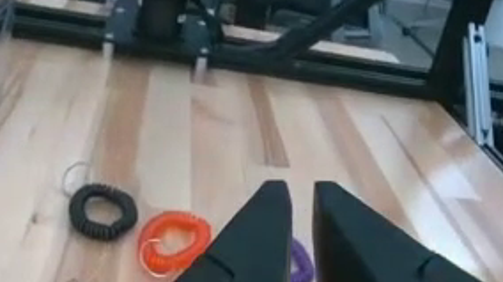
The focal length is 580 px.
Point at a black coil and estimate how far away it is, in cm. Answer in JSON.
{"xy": [100, 231], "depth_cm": 36.3}
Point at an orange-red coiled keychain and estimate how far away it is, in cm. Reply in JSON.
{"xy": [179, 220], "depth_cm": 39.1}
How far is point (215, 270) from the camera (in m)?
0.07
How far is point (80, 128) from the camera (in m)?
0.49
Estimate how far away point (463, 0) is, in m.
0.68
